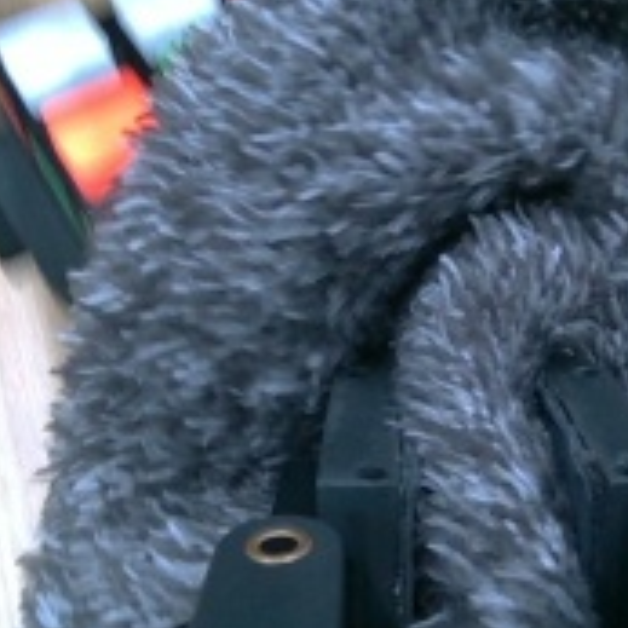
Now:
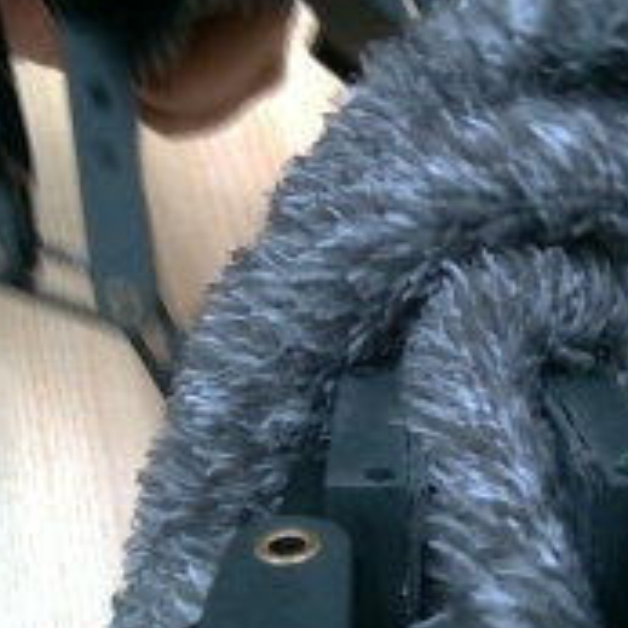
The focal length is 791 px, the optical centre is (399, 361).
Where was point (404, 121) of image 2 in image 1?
moved
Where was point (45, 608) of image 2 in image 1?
out of view
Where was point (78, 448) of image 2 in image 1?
out of view
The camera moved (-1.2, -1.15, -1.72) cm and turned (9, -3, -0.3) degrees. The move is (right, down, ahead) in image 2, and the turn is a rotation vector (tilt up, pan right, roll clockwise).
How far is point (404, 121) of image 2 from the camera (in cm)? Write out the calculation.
Match in image 1: it moved, so can't triangulate
Depth by eye ≈ 9.2 cm
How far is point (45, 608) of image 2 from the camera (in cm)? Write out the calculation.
Match in image 1: out of view, so can't triangulate
Depth by eye ≈ 19.4 cm
